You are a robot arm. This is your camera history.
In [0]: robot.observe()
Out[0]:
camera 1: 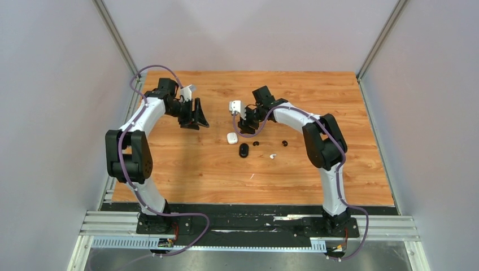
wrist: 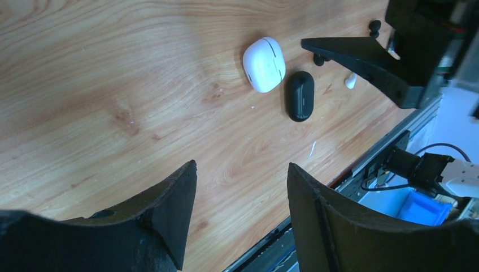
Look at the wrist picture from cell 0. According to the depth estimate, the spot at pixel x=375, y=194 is 68.8 centimeters from the camera.
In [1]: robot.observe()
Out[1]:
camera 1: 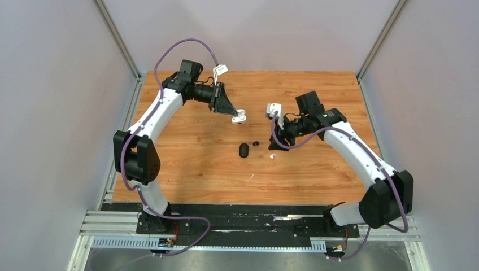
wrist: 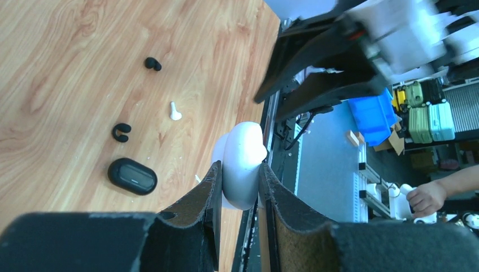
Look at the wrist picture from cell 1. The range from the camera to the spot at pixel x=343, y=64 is 24.5 centimeters.
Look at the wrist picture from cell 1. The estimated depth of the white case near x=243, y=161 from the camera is 13.2 centimeters.
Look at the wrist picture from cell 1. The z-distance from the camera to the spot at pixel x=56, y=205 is 27.8 centimeters.
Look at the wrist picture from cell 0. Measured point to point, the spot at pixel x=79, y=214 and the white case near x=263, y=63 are 22.0 centimeters apart.
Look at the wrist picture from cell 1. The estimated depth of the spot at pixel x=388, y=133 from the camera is 92.2 centimeters.
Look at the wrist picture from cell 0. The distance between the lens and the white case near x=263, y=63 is 24.5 centimeters.
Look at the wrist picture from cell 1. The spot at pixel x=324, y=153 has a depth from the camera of 75.2 centimeters.
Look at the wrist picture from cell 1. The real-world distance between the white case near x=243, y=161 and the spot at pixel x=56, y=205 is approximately 26.8 centimeters.
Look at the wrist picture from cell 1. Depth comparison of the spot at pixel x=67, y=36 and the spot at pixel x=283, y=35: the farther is the spot at pixel x=67, y=36.
